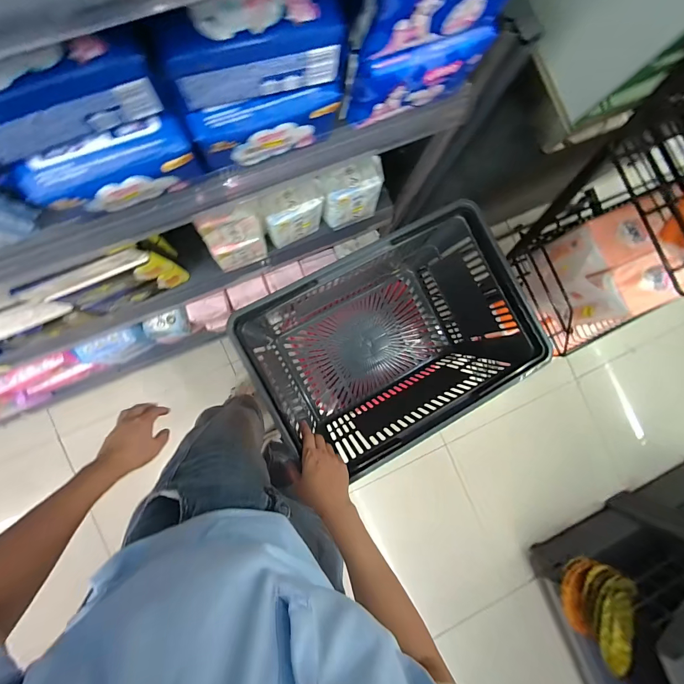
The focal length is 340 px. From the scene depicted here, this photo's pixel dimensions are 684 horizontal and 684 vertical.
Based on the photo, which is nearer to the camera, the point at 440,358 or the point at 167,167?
the point at 167,167

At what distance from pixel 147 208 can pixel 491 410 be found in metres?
1.296

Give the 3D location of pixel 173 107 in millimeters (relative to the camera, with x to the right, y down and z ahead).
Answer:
(-146, -204, 282)

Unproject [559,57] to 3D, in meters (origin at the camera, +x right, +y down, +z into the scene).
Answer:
(0.321, -0.419, 0.493)

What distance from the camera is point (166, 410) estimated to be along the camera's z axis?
557 mm

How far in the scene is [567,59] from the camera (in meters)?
0.486

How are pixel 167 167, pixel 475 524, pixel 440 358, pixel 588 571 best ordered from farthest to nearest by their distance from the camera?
1. pixel 475 524
2. pixel 588 571
3. pixel 440 358
4. pixel 167 167

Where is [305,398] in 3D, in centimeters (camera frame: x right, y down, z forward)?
(-8.1, 12.6, 75.9)

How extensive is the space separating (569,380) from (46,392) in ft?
5.622

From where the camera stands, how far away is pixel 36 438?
1.241 m

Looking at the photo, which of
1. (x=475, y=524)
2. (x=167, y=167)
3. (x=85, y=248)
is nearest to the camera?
(x=167, y=167)

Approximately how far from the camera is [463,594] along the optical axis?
1.413 metres

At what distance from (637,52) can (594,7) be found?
0.089 meters

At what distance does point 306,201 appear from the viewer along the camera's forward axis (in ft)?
1.990

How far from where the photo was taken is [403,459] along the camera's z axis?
1.247 meters

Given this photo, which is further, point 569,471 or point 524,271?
point 569,471

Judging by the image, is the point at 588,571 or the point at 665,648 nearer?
the point at 665,648

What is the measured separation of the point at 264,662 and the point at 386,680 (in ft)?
0.311

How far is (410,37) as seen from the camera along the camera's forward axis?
0.295 m

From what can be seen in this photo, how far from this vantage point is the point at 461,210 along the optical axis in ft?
1.954

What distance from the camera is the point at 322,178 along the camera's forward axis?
62.5 cm

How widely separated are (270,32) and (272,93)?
0.155 ft
